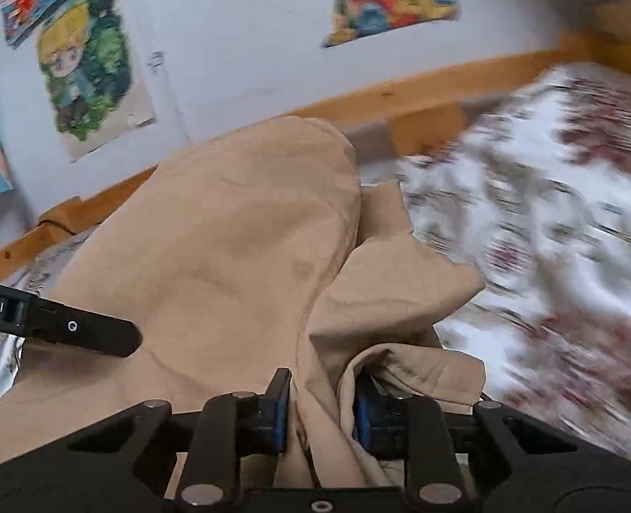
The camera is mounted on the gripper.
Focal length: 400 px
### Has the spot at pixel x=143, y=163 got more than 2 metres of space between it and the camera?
No

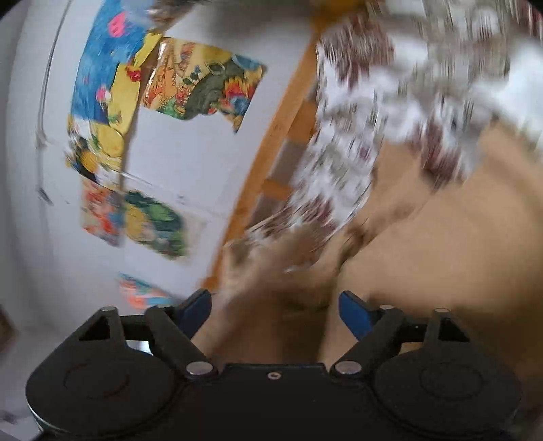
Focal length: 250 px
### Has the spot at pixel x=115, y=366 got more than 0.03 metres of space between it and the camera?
Yes

